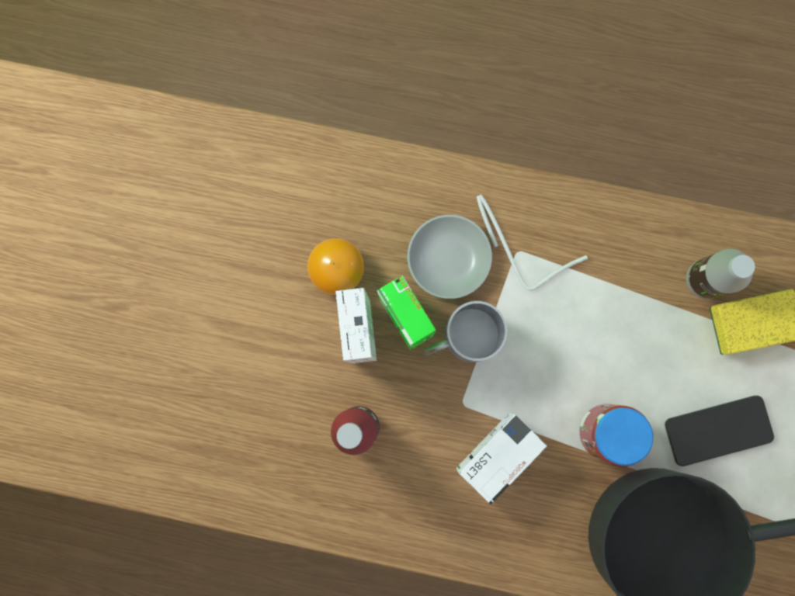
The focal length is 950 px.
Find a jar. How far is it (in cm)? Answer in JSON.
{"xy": [616, 434], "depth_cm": 126.0}
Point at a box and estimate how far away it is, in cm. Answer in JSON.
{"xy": [406, 312], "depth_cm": 122.1}
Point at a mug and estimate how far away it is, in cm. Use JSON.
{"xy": [473, 333], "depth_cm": 138.7}
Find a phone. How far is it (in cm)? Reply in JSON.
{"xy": [719, 431], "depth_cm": 136.6}
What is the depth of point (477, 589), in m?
2.05
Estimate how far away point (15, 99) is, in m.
1.43
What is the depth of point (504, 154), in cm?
213.3
